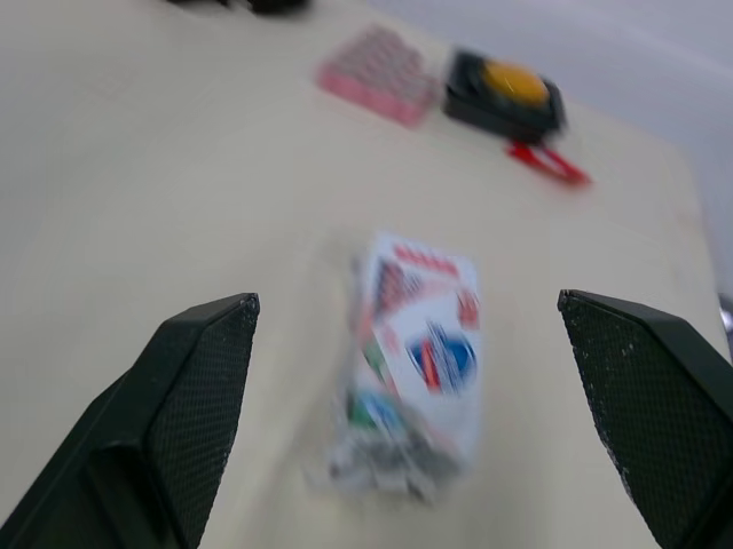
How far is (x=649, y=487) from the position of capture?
0.07 meters

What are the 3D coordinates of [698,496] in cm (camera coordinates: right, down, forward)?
(4.5, 3.0, 6.0)

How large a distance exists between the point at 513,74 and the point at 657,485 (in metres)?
0.39

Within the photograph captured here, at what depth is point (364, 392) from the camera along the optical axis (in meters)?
0.14

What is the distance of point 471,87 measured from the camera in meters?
0.36

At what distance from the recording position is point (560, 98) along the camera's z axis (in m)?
0.40

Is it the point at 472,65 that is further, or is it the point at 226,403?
the point at 472,65

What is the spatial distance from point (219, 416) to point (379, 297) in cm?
9.8

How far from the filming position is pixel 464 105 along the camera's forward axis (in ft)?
1.15

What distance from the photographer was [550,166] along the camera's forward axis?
352 millimetres

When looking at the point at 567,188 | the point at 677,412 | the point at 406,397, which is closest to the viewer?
the point at 677,412

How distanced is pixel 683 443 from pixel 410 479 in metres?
0.09

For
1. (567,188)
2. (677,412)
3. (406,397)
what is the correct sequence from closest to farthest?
(677,412) < (406,397) < (567,188)

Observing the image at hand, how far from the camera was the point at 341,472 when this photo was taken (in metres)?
0.14

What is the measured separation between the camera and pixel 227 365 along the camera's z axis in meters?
0.08

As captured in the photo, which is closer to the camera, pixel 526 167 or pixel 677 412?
pixel 677 412

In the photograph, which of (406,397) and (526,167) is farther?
(526,167)

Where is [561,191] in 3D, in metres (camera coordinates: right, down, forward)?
(0.143, -0.065, 0.330)

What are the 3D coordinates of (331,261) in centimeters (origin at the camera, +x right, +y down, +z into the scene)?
(-1.7, -0.8, 20.4)

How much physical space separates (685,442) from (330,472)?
0.10m

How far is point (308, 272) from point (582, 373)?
12.7cm

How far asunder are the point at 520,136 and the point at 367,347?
27.8cm

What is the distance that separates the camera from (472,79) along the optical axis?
37.1 centimetres
